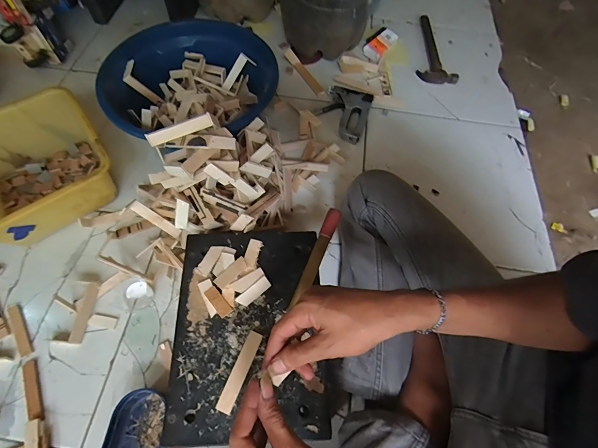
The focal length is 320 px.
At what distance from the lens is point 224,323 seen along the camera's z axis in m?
0.43

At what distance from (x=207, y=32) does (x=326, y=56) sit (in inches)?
12.19

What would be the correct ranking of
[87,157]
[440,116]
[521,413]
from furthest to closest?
[440,116] > [87,157] > [521,413]

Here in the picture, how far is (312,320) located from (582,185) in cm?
98.5

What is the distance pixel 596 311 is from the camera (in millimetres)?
276

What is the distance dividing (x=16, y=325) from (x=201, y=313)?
37.3cm

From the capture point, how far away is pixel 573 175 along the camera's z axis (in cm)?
90.8

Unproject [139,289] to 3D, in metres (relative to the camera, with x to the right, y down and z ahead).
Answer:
(-0.288, 0.118, 0.572)

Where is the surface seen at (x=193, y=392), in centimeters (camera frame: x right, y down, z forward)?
(-13.2, 21.2, 39.9)

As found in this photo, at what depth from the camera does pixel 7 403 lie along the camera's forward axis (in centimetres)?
50.3

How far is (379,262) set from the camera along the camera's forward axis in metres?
0.51

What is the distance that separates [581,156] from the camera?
929 mm

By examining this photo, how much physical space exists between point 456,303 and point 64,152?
80.8 cm

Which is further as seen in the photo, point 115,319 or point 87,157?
point 87,157

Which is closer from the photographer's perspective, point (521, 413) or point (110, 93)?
point (521, 413)

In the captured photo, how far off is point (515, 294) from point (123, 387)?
57.3 centimetres

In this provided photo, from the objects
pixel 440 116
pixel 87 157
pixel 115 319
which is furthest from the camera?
pixel 440 116

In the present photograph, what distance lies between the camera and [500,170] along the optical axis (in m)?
0.75

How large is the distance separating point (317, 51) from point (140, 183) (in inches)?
22.02

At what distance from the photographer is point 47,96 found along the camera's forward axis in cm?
62.3

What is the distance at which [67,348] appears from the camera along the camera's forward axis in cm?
53.3

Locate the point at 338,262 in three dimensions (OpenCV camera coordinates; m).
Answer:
(0.076, 0.075, 0.610)

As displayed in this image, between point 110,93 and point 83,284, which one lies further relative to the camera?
point 110,93
